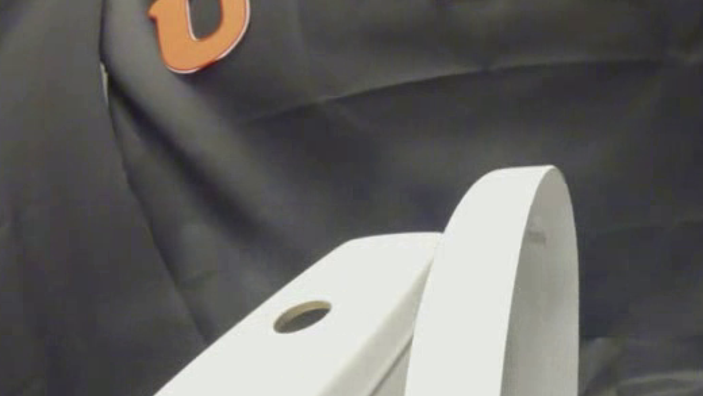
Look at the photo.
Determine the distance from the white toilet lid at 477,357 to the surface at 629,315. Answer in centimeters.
94.9

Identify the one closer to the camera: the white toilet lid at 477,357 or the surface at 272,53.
white toilet lid at 477,357

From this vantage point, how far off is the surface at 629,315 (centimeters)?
82.4

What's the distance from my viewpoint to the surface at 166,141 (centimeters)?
110.9

